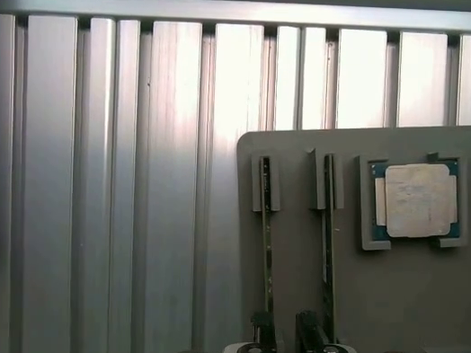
| width across the square silver processor (centimeters) | 4.8 |
| viewer distance to the square silver processor (centimeters) | 20.9 |
